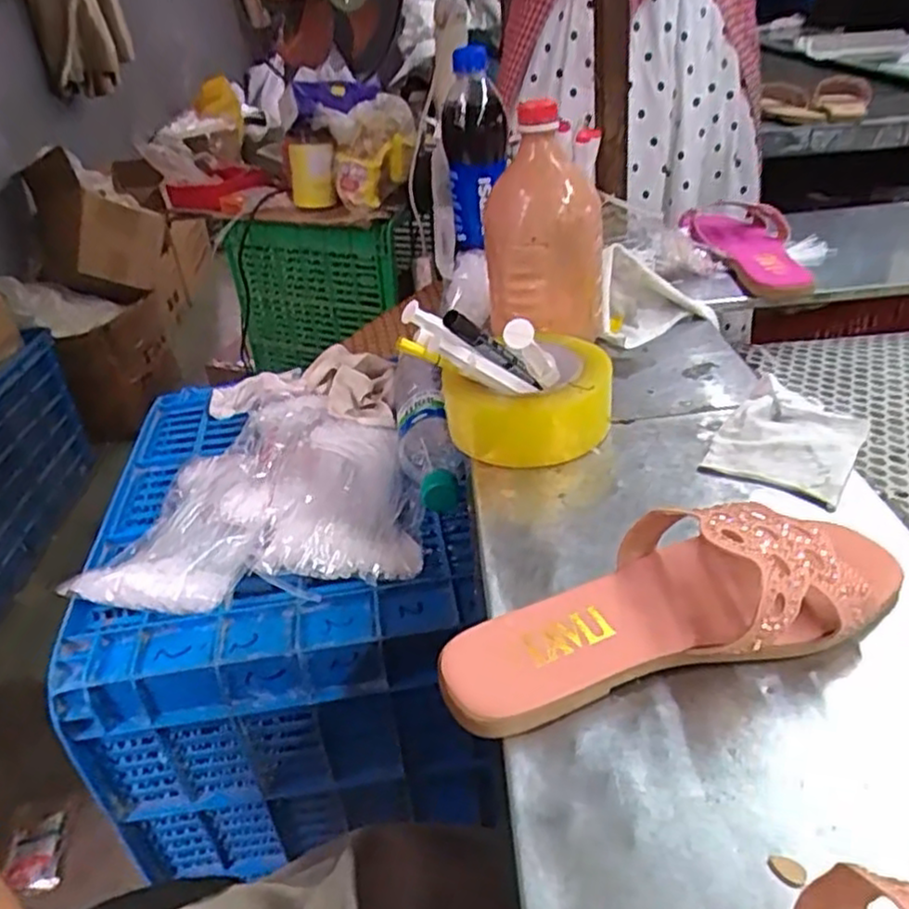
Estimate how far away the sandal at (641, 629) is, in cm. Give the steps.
Edge pixels: (438, 682), (894, 557)
True span ≈ 23.4 cm
Apparent span = sqrt((894 - 438)^2 + (682 - 557)^2) = 473 px
Focal length ≈ 730 px
Depth = focal length * true span / apparent span = 730 * 23.4 / 473 = 36.1 cm
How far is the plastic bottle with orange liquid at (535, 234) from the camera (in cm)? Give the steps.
Edge pixels: (543, 99), (543, 332)
True span ≈ 18.7 cm
Apparent span = 332 - 99 = 233 px
Depth = focal length * true span / apparent span = 730 * 18.7 / 233 = 58.6 cm
